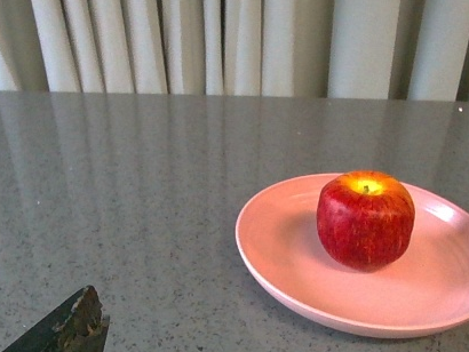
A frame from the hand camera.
Q: Along the image's horizontal axis, which side of the jaws does the apple fall on?
A: right
Q: Is the direct distance between the plate at 428,294 and the gripper's fingertips over 0.11 m? Yes or no?
A: yes
Q: With the apple as the reference, is the plate at 428,294 down or up on screen?
A: down
